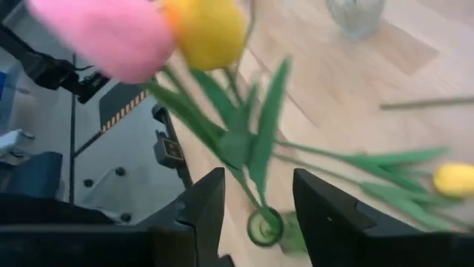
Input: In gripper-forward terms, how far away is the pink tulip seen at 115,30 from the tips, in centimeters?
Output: Roughly 0.8 cm.
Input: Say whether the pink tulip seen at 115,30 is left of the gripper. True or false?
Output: True
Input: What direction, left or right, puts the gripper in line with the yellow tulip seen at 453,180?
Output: Right, that's it.
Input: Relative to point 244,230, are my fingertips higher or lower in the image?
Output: In the image, the fingertips appear higher than point 244,230.
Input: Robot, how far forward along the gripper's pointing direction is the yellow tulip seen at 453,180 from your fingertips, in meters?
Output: That'd be 0.115 m.
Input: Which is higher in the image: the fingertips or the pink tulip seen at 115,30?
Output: The pink tulip seen at 115,30 is higher in the image.
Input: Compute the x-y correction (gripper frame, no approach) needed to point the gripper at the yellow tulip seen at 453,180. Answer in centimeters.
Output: Move the gripper 20.9 cm right and 7.3 cm down.
